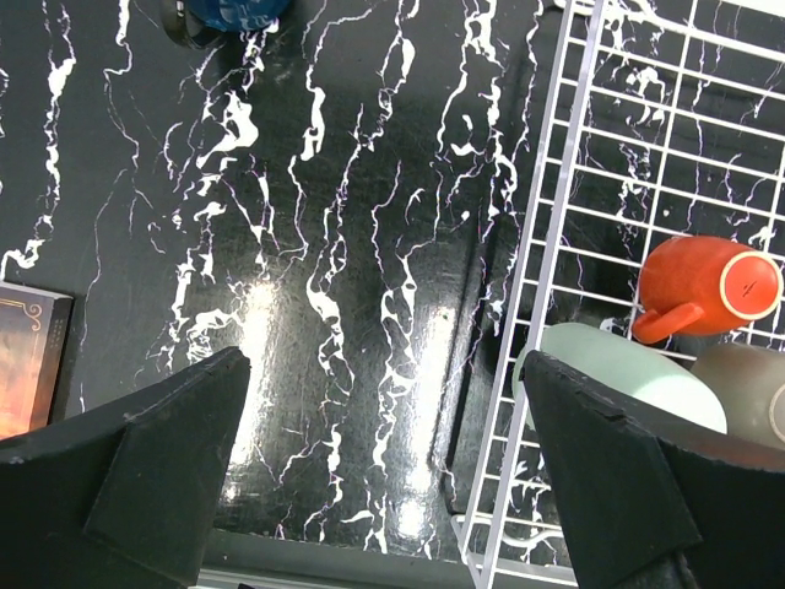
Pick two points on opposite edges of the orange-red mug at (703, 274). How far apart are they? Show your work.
Physical size ≈ 6.1 cm
Endpoints: (699, 236), (711, 336)
Size in the image = √((711 - 699)² + (336 - 236)²) = 101 px
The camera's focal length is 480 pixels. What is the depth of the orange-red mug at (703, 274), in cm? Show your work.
Distance from the camera = focal length · physical size / size in the image = 480 · 6.1 / 101 = 29.0 cm
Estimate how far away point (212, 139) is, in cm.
33.5
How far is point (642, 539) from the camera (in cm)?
8.2
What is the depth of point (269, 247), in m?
0.340
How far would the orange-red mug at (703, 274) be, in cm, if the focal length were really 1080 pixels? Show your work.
Distance from the camera = focal length · physical size / size in the image = 1080 · 6.1 / 101 = 65.2 cm
